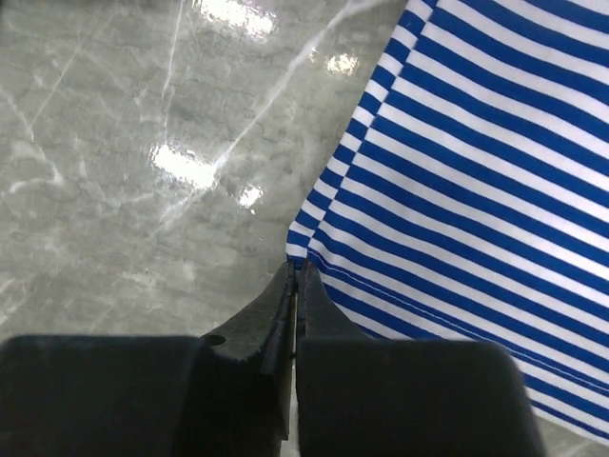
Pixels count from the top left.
the spot at [494, 207] depth from viewpoint (cm) = 13.5
range to the spot at [525, 319] (cm) = 14.5
the spot at [46, 188] ↔ the spot at [235, 344] distance (cm) = 12.8
farther of the spot at [235, 344] and the spot at [335, 210] = spot at [335, 210]
